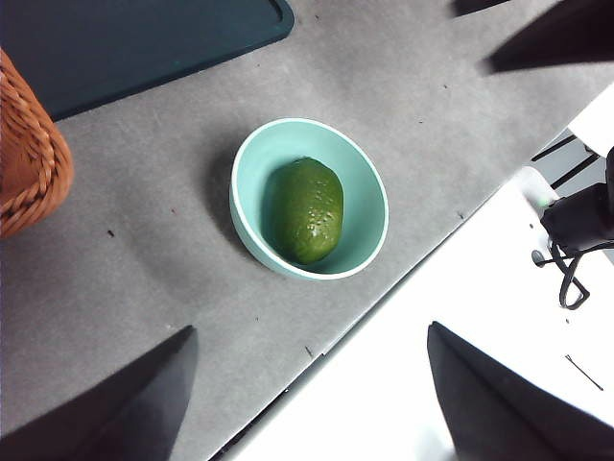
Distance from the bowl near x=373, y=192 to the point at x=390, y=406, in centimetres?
16.4 centimetres
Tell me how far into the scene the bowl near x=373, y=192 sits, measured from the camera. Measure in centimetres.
33.2 centimetres
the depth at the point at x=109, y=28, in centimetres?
32.9 centimetres
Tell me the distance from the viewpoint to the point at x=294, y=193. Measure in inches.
12.1 inches
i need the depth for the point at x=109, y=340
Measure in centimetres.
26.4 centimetres
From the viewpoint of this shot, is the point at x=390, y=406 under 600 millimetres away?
yes
